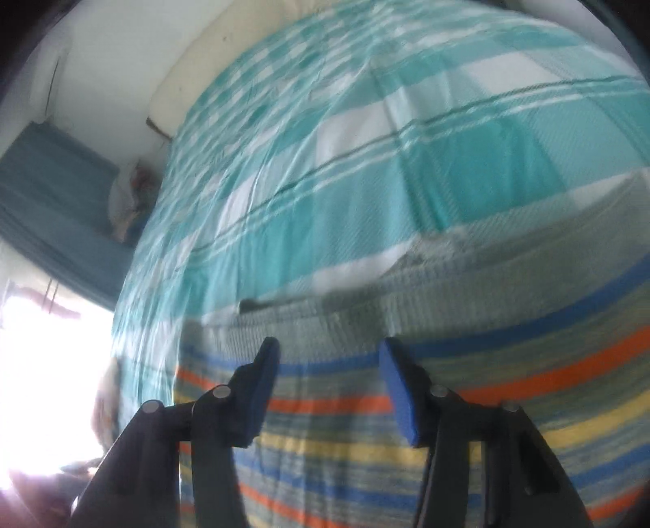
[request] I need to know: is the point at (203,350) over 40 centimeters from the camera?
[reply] no
